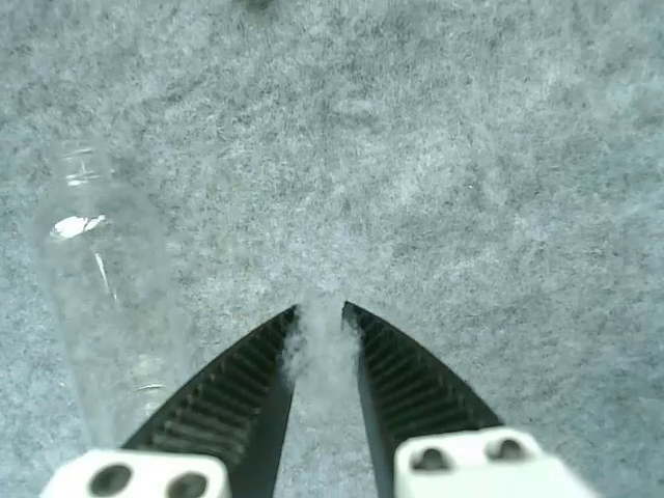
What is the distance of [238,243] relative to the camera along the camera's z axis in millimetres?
188

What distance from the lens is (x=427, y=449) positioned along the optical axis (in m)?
0.076

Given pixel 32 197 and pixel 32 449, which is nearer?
pixel 32 197

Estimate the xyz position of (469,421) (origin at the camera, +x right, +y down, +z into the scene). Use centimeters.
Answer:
(2.5, 3.1, 8.5)

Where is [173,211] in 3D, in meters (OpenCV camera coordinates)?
(-0.063, -0.015, 0.186)

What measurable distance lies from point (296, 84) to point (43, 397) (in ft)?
0.592

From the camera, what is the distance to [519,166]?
0.569ft

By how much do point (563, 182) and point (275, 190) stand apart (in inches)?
4.26

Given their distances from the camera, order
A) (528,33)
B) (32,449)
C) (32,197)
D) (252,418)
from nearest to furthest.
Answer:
(252,418) → (528,33) → (32,197) → (32,449)

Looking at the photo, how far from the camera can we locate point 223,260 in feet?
0.625

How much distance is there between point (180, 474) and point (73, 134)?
0.502ft

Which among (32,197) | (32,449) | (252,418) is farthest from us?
(32,449)

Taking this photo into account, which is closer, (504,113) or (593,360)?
(504,113)

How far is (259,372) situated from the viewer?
105 millimetres

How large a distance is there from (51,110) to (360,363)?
0.151 m

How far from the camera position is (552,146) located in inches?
6.73

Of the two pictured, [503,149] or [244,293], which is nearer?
[503,149]

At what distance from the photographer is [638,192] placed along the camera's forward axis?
0.174 meters

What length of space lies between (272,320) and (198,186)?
0.079 m

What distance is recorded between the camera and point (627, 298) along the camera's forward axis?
187mm

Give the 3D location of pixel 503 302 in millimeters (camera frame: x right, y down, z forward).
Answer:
(69, 22, 190)

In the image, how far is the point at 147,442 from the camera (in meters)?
0.081

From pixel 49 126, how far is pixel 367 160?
0.122 meters
